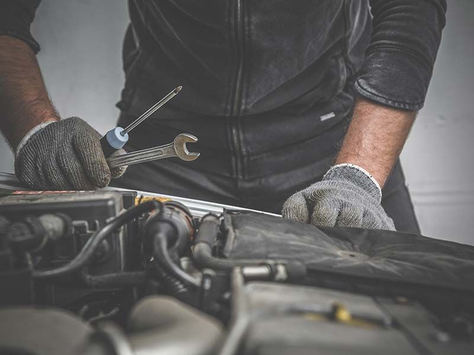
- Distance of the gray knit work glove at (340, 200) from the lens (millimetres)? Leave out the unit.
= 861
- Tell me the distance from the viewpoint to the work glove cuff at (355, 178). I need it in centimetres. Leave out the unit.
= 98.3
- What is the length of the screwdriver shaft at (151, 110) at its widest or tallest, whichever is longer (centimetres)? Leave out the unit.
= 12.1
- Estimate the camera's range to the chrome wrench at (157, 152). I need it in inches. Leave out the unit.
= 36.0
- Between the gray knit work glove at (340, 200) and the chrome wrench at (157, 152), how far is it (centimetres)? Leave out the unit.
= 27.6
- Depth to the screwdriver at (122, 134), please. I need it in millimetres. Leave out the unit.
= 960
